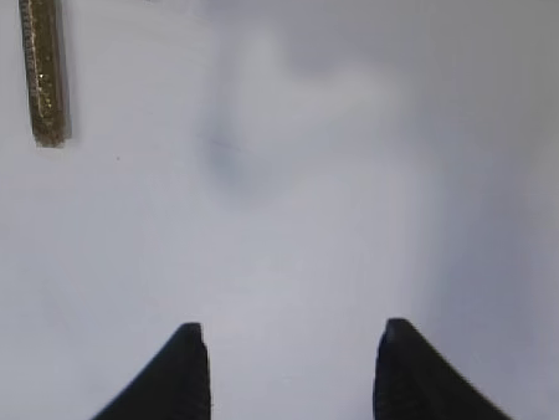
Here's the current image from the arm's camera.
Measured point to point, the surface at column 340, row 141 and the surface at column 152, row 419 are twenty-one centimetres apart.
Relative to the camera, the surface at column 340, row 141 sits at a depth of twenty-eight centimetres.
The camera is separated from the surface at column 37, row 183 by twenty-nine centimetres.
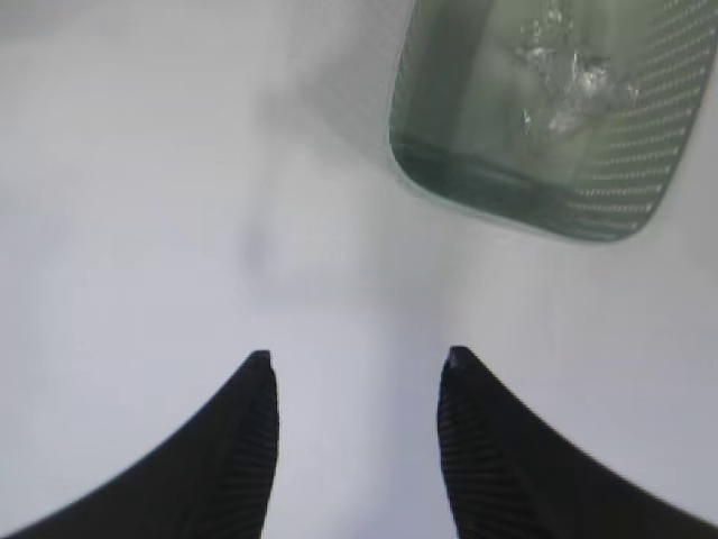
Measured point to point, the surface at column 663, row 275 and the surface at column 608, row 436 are eleven centimetres apart.
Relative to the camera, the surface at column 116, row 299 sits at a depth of thirty-five centimetres.
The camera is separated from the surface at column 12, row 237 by thirty-five centimetres.
